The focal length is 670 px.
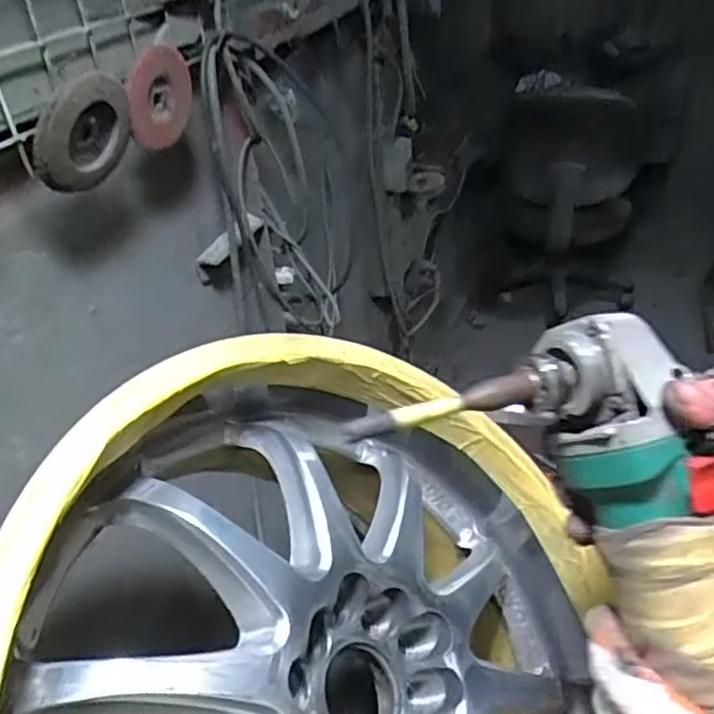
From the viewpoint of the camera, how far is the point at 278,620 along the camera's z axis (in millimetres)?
404

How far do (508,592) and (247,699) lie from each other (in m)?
0.305

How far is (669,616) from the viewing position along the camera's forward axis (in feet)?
1.042

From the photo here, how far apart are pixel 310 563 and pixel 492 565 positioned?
0.172m

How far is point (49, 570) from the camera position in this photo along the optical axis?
0.403 meters

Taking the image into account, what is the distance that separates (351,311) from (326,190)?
1.210 ft

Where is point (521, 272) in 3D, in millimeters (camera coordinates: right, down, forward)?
(509, -263, 2070)

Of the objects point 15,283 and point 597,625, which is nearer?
point 597,625

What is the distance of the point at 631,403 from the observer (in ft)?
1.078

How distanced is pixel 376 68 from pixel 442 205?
1.763 feet

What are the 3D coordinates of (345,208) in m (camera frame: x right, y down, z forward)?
(-0.021, -0.264, 1.188)

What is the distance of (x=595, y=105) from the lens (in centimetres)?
162.3

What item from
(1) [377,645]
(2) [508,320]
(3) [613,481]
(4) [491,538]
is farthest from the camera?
(2) [508,320]

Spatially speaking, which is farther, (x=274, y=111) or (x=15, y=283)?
(x=274, y=111)

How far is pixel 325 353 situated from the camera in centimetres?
51.5

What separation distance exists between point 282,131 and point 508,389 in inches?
24.08

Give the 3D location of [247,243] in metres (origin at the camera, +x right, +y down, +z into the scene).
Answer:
(-0.132, -0.137, 0.808)

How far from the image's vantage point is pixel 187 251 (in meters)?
0.778

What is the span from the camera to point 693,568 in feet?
1.033

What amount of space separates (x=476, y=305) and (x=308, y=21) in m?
1.228

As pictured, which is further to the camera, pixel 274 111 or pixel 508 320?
pixel 508 320

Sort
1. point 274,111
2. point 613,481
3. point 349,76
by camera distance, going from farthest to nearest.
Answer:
point 349,76
point 274,111
point 613,481

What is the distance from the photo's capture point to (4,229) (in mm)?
552
